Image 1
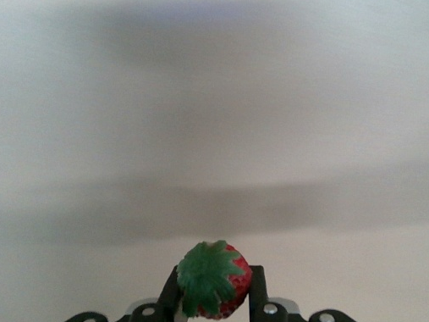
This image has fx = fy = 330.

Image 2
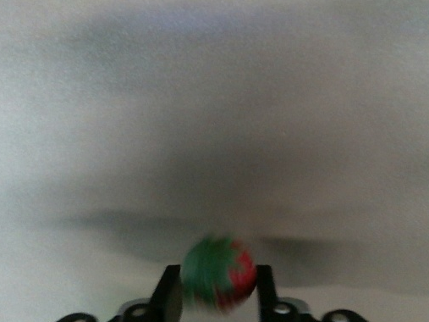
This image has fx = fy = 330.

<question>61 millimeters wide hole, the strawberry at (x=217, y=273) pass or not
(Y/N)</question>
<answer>Y.</answer>
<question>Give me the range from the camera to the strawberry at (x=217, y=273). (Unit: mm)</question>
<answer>138</answer>
